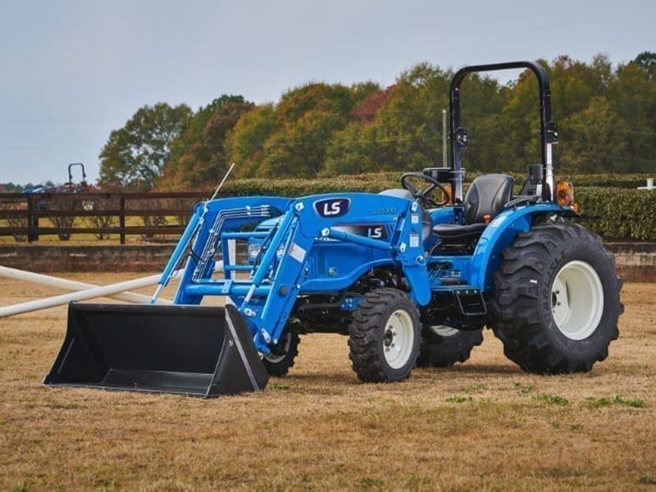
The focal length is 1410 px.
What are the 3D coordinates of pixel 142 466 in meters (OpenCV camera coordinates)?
(-1.00, 1.19, 7.58)

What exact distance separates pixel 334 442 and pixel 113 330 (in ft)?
10.8

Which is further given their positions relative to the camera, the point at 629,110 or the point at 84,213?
the point at 629,110

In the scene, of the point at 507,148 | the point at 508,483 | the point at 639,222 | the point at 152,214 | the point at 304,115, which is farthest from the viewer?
the point at 304,115

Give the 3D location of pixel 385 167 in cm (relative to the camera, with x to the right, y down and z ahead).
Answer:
(277, -376, 6750)

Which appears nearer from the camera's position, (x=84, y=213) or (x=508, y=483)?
(x=508, y=483)

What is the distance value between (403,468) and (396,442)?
2.77 feet

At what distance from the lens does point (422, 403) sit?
32.3ft

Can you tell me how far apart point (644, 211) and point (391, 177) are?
414 inches

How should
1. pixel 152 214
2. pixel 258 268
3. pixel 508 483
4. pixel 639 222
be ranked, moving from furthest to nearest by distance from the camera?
pixel 152 214 > pixel 639 222 > pixel 258 268 > pixel 508 483

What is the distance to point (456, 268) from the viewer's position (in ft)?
39.8

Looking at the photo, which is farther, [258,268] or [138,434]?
[258,268]

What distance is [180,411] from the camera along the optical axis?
375 inches

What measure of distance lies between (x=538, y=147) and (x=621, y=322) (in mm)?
42484

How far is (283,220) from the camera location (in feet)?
35.4

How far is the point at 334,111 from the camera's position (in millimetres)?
77562

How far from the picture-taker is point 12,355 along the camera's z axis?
14.3 m

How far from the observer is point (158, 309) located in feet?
35.5

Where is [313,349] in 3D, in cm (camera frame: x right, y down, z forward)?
(-16, 113, 1531)

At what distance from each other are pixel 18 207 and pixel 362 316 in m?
30.7

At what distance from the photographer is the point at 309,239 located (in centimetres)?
1090

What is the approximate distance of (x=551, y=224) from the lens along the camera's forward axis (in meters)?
12.4

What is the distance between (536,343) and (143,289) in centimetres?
1419
